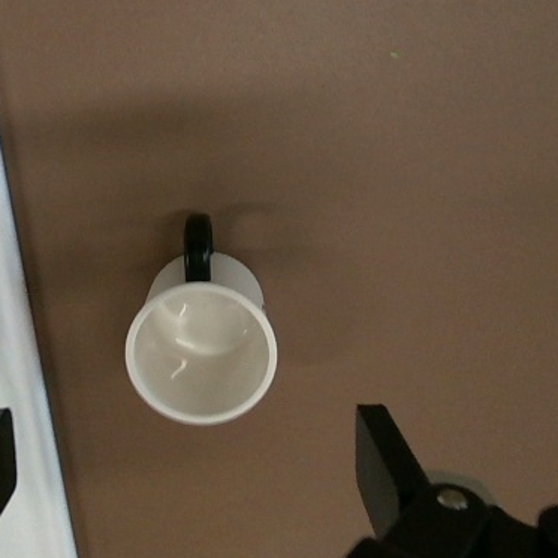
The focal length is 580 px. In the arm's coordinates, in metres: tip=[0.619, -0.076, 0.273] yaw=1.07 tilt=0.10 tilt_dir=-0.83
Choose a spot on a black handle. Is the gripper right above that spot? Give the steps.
Black handle: at (198, 232)
Where the gripper would land: (217, 209)
Offset right in the image: about -0.013 m
Offset up in the image: about -0.011 m
Image right, in the arm's axes = (cos(yaw), sin(yaw)) = (cos(1.07), sin(1.07)) = (0.480, 0.877)
Image up, in the arm's axes = (-sin(yaw), cos(yaw)) = (-0.877, 0.480)
Move = offset right * image right + offset up * image up = -0.013 * (0.480, 0.877) + (-0.011) * (-0.877, 0.480) = (0.003, -0.017) m
Goal = tip + move = (0.619, -0.076) + (0.003, -0.017) = (0.622, -0.093) m
Distance to move = sqrt(0.003^2 + (-0.017)^2) = 0.017 m
Lined up (within 0.02 m)? 0.017 < 0.02, so yes
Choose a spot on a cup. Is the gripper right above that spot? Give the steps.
Cup: at (201, 341)
Where the gripper would land: (217, 209)
Offset right in the image: about -0.015 m
Offset up in the image: about -0.106 m
Image right, in the arm's axes = (cos(yaw), sin(yaw)) = (cos(1.07), sin(1.07)) = (0.480, 0.877)
Image up, in the arm's axes = (-sin(yaw), cos(yaw)) = (-0.877, 0.480)
Move = offset right * image right + offset up * image up = -0.015 * (0.480, 0.877) + (-0.106) * (-0.877, 0.480) = (0.086, -0.064) m
Goal = tip + move = (0.619, -0.076) + (0.086, -0.064) = (0.705, -0.140) m
Distance to move = sqrt(0.086^2 + (-0.064)^2) = 0.107 m
Lined up (within 0.02 m)? 0.107 >= 0.02, so no
